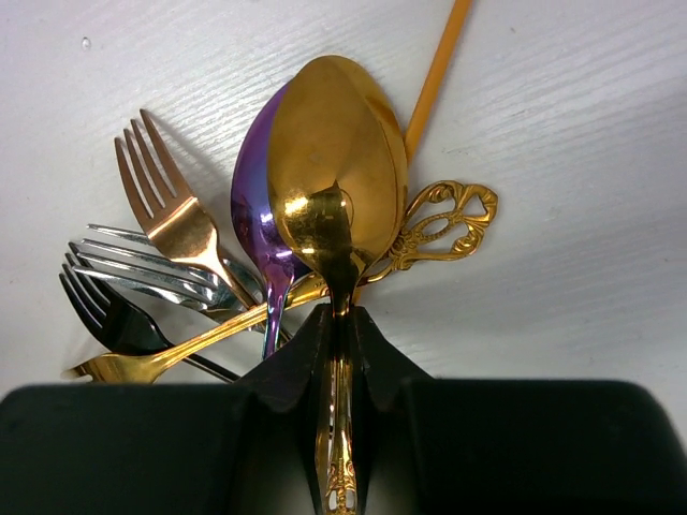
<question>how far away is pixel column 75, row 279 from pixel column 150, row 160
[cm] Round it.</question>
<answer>about 6 centimetres</answer>
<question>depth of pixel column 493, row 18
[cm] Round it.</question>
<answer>about 12 centimetres</answer>
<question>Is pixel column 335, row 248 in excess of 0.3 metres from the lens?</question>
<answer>no</answer>
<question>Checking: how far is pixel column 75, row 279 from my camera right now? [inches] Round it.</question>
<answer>about 6 inches</answer>
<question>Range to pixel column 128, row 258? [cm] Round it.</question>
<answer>about 16 centimetres</answer>
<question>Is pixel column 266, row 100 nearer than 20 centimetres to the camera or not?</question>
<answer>yes</answer>
